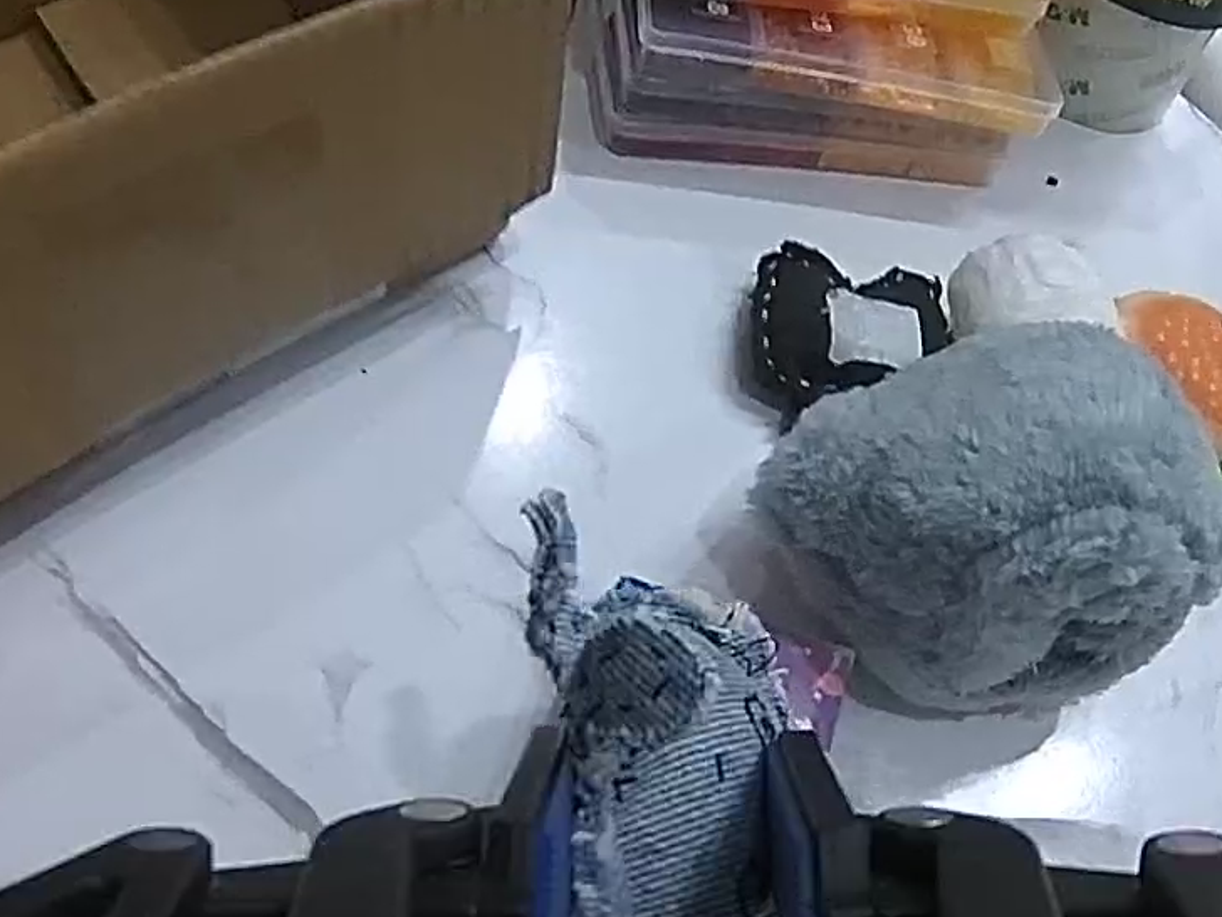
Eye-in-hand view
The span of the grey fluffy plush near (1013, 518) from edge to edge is 88 mm.
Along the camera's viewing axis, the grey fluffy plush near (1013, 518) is 224 mm out.
